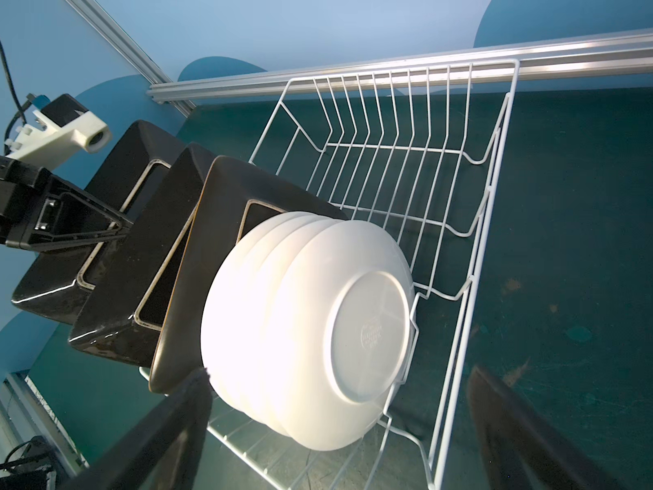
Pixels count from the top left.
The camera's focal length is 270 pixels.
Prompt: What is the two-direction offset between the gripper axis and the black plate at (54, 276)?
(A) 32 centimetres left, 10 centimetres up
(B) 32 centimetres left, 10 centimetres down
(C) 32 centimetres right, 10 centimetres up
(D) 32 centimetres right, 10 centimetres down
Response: (B)

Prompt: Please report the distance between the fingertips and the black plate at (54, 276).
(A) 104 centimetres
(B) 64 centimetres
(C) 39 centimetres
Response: (C)

